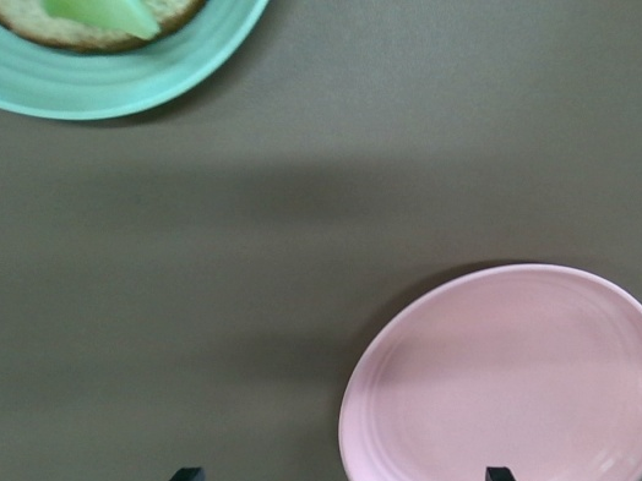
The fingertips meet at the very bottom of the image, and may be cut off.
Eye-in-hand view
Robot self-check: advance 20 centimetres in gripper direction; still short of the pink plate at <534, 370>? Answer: No
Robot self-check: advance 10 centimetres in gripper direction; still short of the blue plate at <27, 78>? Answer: No
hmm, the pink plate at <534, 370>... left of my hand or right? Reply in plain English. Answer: Aligning the TCP with the pink plate at <534, 370> requires a shift to the right.
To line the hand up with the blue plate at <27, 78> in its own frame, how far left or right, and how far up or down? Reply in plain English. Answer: Aligning the claw with the blue plate at <27, 78> in the gripper's frame takes 14.0 centimetres to the left and 15.3 centimetres up.
